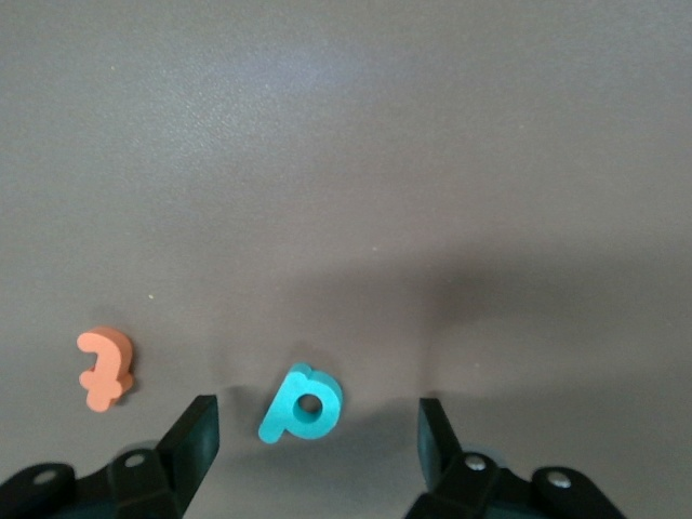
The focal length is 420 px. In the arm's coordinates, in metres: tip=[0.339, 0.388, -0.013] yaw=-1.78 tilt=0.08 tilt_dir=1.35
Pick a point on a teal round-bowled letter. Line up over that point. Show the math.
Teal round-bowled letter: pixel (303, 404)
Going straight down, the gripper lands at: (321, 413)
Offset right in the picture ≈ -0.006 m
Offset up in the picture ≈ 0.005 m
Picture right, in the arm's axes = (cos(yaw), sin(yaw)) = (cos(-1.78), sin(-1.78)) = (-0.208, -0.978)
Picture up, in the arm's axes = (-sin(yaw), cos(yaw)) = (0.978, -0.208)
Move = offset right * picture right + offset up * picture up = -0.006 * (-0.208, -0.978) + 0.005 * (0.978, -0.208) = (0.006, 0.005) m
Goal = tip + move = (0.339, 0.388) + (0.006, 0.005) = (0.345, 0.393) m
Length of the move = sqrt(0.006^2 + 0.005^2) = 0.008 m
Lined up before moving (within 0.02 m)? 0.008 < 0.02, so yes
